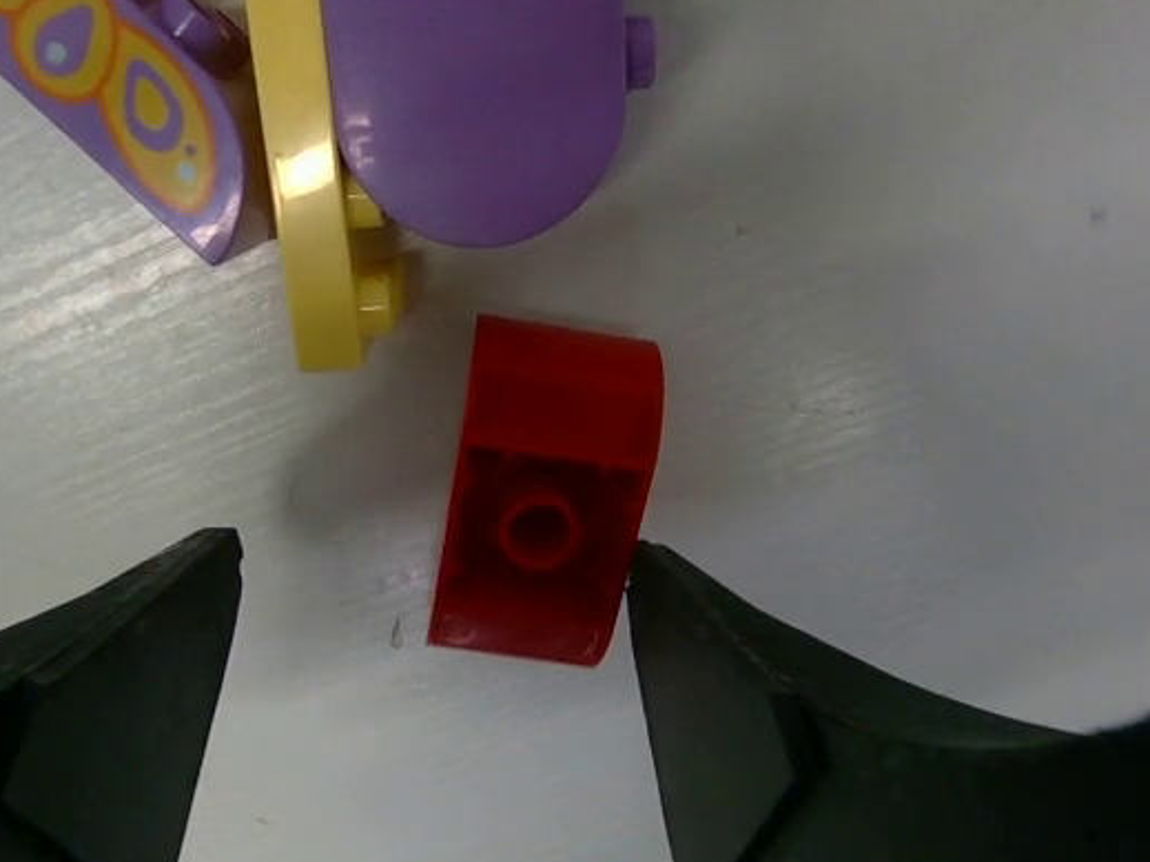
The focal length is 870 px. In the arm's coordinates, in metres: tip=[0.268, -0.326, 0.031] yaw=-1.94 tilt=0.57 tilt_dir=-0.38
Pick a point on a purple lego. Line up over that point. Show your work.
Purple lego: at (486, 43)
Where the gripper would land: (427, 557)
Offset right in the picture ≈ 0.008 m
Offset up in the picture ≈ 0.079 m
Picture right, in the arm's axes = (cos(yaw), sin(yaw)) = (cos(-1.94), sin(-1.94)) = (-0.361, -0.933)
Picture up, in the arm's axes = (-sin(yaw), cos(yaw)) = (0.933, -0.361)
Move = offset right × picture right + offset up × picture up = 0.008 × (-0.361, -0.933) + 0.079 × (0.933, -0.361) = (0.071, -0.036) m
New position = tip + move = (0.268, -0.326) + (0.071, -0.036) = (0.339, -0.362) m
Length of the move = √(0.071² + (-0.036)²) = 0.080 m
Lined up to begin with (within 0.02 m)? 0.080 ≥ 0.02, so no
